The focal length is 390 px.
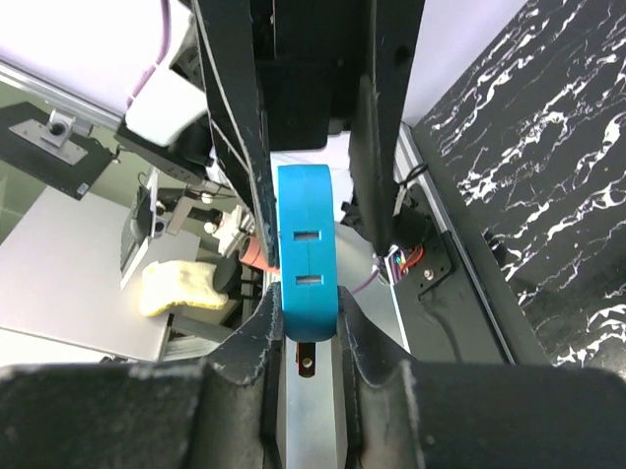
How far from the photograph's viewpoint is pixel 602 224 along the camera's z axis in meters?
0.375

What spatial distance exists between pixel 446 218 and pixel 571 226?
0.607 ft

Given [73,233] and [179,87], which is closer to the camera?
[179,87]

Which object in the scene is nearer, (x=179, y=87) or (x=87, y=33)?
(x=179, y=87)

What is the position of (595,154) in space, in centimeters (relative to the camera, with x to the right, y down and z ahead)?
(30.5, -8.7, 40.9)

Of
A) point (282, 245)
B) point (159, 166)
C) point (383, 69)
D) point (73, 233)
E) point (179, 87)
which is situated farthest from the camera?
point (73, 233)

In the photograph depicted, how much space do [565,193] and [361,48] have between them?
0.369 m

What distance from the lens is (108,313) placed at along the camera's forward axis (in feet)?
6.509

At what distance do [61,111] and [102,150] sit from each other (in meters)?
0.115

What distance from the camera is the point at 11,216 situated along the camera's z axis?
287.3 centimetres

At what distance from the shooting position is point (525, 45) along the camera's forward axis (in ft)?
1.848

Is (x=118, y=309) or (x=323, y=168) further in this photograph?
(x=118, y=309)

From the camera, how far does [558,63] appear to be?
1.639ft

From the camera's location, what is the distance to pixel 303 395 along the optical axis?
2.284 ft

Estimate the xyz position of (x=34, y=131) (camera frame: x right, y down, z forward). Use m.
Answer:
(-0.530, -0.196, 0.734)

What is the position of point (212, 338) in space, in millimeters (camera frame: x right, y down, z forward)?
(-633, 655, 2427)

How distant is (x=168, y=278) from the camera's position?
87.67 inches

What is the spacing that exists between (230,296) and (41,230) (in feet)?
3.561

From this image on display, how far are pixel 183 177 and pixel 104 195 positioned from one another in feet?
8.014

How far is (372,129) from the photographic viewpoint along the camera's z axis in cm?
15.4

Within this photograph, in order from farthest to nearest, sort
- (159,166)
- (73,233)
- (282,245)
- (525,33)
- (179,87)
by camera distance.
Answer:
(73,233) → (525,33) → (159,166) → (179,87) → (282,245)

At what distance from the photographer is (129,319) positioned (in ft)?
6.661

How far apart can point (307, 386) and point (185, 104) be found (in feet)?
1.745
